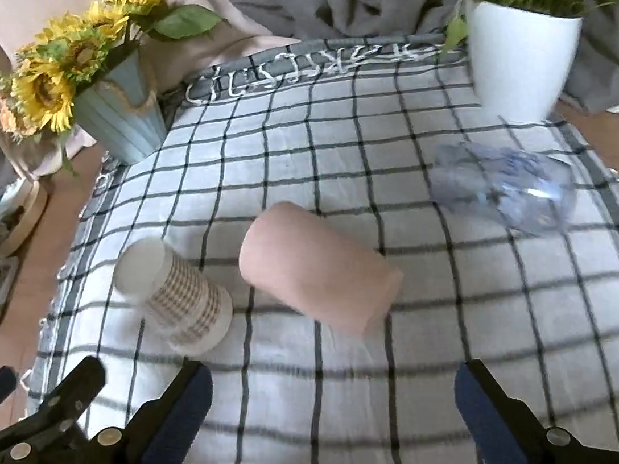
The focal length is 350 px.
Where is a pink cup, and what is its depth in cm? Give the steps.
Pixel: (320, 272)
Edge pixels: (296, 309), (338, 234)
Size in pixels = sqrt((338 - 296)^2 + (309 - 234)^2) = 86 px
Real size ≈ 6.2 cm
Depth = focal length * real size / size in pixels = 350 * 6.2 / 86 = 25.2 cm
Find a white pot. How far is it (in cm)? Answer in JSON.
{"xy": [521, 54], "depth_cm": 27.7}
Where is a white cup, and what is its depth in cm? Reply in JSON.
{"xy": [193, 311], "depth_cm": 25.2}
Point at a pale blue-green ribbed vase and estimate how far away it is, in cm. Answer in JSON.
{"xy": [120, 111], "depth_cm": 38.3}
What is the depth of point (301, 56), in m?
0.464
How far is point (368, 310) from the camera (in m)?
0.220
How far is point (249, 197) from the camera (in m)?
0.367
